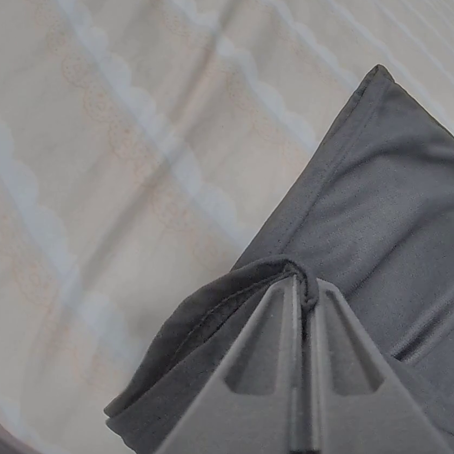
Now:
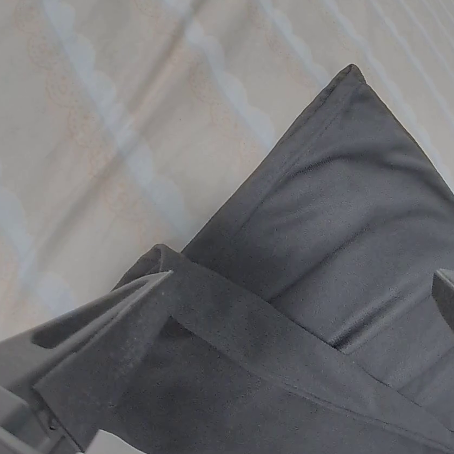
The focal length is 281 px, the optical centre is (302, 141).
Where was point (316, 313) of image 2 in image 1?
[381, 319]
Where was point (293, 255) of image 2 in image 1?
[353, 255]
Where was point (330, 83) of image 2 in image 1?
[360, 85]
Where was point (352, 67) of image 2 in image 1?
[379, 67]
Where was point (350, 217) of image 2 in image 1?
[402, 212]
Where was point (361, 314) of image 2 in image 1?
[428, 314]
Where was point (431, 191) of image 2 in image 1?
out of view
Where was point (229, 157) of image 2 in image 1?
[275, 161]
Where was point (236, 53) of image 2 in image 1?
[268, 63]
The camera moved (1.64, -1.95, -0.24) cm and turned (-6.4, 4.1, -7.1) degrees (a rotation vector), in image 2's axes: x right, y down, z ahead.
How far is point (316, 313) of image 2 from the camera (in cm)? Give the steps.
In image 1: (381, 319)
Lens distortion: too large to triangulate
Estimated depth ≈ 16.6 cm
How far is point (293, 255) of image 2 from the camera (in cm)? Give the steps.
In image 1: (353, 255)
Lens distortion: too large to triangulate
Estimated depth ≈ 16.7 cm
